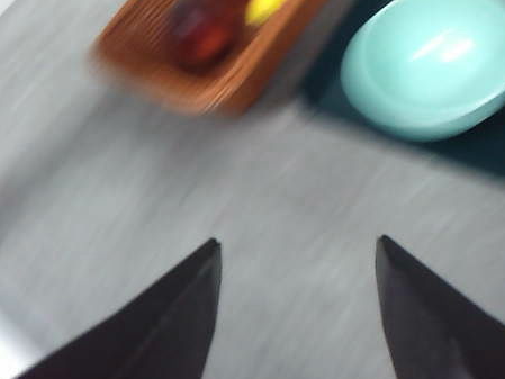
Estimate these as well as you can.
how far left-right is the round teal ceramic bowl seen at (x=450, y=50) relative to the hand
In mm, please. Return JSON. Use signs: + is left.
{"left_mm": -123}
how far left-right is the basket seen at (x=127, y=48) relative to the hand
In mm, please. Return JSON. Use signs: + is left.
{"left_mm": 171}
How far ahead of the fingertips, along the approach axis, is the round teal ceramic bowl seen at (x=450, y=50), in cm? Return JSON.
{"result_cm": 29.7}
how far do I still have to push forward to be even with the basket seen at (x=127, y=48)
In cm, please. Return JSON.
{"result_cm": 40.8}
